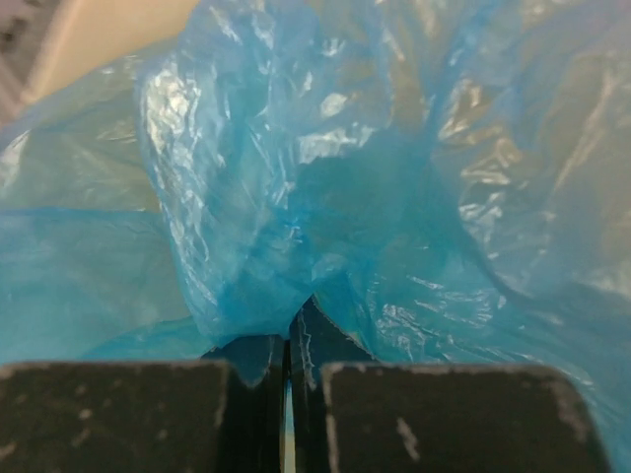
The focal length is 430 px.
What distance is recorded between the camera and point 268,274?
3.86 inches

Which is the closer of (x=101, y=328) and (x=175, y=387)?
(x=175, y=387)

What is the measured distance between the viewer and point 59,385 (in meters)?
0.031

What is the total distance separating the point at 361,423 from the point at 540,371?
14mm

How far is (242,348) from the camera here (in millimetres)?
84

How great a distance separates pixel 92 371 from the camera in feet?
0.107

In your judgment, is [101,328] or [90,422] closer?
[90,422]

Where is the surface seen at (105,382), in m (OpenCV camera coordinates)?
(-0.016, 0.011, 0.032)

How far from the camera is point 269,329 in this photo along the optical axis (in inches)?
3.80

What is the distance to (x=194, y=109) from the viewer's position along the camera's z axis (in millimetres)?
115

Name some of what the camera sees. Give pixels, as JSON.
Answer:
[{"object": "bag", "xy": [272, 197]}]

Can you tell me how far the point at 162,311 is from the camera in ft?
0.387

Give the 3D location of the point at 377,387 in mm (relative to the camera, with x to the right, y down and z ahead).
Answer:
(5, 11, 32)

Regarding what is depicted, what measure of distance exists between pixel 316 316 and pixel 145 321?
51 millimetres

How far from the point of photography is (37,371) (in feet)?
0.106
